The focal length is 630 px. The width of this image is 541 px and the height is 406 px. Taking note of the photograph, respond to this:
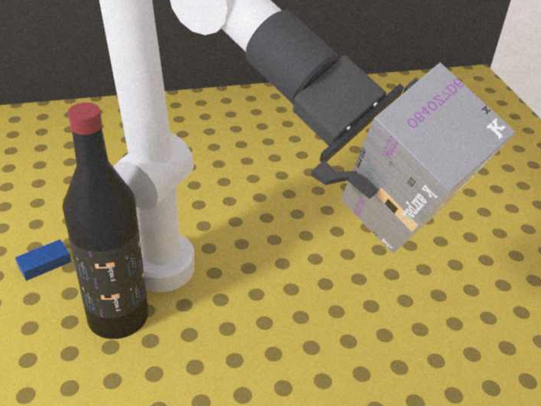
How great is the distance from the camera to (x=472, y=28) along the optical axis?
1.272 metres

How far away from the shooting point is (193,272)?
33.32 inches

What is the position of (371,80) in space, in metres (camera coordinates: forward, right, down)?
(0.570, 0.091, -0.110)

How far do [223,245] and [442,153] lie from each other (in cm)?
48.5

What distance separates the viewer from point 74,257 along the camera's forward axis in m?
0.695

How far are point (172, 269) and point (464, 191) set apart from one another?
0.490 m

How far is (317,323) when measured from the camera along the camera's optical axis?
799 millimetres

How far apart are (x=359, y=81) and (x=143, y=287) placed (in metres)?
0.363

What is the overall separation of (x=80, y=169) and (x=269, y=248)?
0.342m

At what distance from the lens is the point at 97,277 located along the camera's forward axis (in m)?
0.693

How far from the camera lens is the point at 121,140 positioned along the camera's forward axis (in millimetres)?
1074

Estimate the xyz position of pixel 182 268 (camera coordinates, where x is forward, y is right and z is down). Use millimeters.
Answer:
(814, -113, 83)

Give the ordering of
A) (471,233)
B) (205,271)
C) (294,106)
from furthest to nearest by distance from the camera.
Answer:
1. (471,233)
2. (205,271)
3. (294,106)

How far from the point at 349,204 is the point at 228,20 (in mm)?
216

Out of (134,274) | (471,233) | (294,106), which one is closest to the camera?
(294,106)

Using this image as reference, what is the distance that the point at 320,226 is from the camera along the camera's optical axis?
0.934 meters

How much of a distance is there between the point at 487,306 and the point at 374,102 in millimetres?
400

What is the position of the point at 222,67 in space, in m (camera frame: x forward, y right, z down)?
(1.195, -0.091, -0.257)

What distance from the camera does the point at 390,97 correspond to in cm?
57.3

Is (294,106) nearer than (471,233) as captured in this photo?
Yes

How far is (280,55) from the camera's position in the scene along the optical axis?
0.565 m

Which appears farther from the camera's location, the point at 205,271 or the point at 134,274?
the point at 205,271
